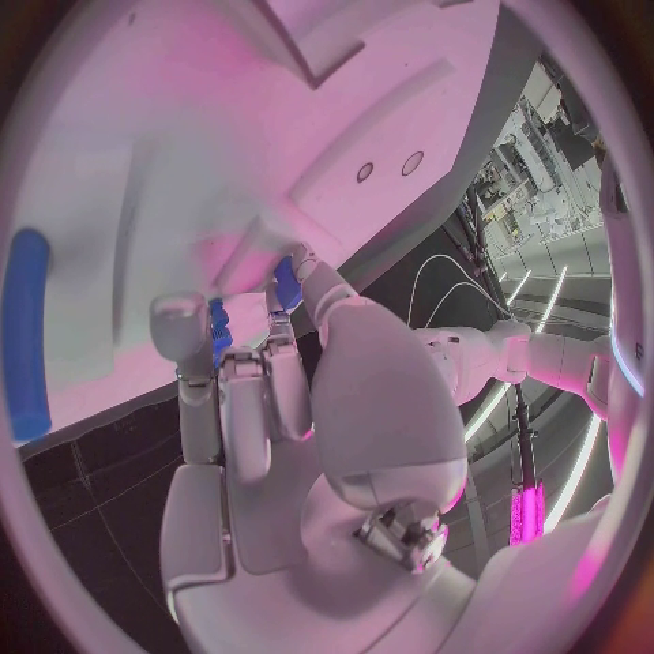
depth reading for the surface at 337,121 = 6.3 cm
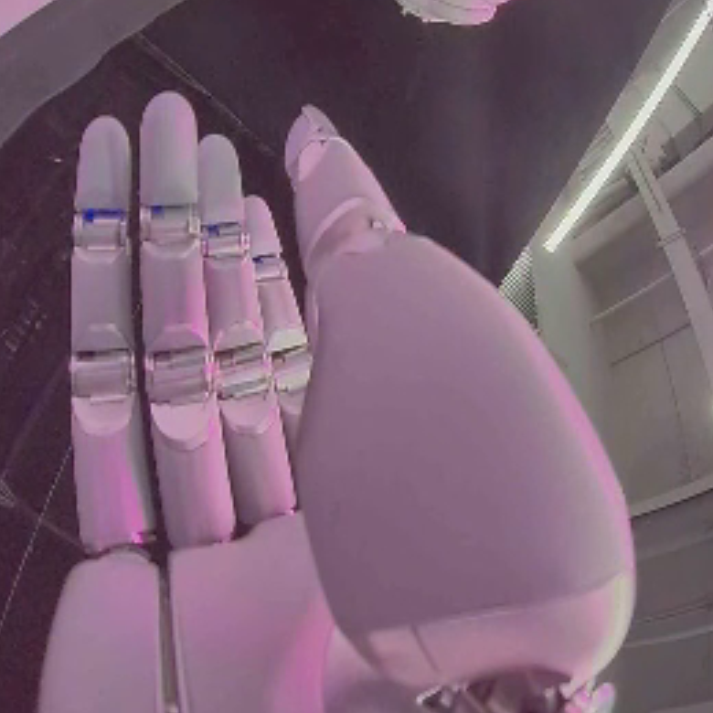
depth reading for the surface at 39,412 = 53.0 cm
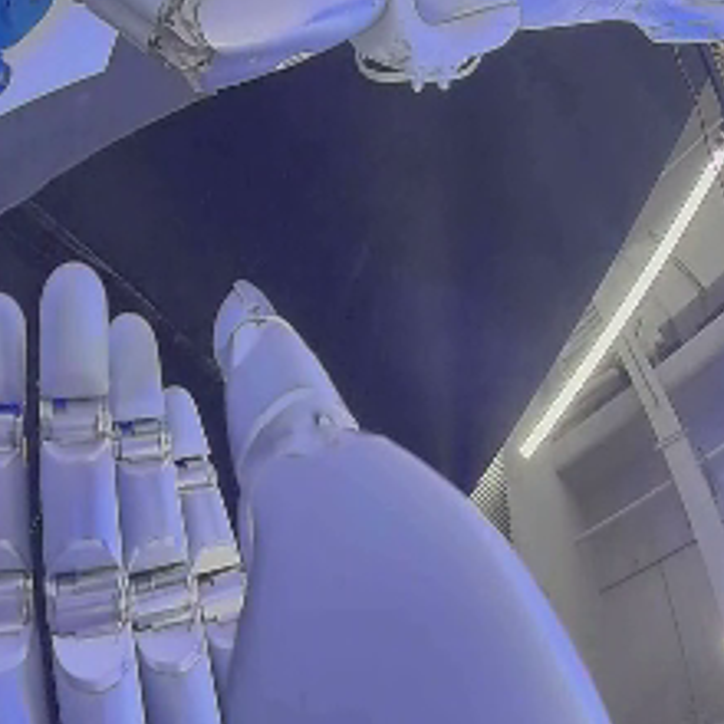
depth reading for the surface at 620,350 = 274.0 cm
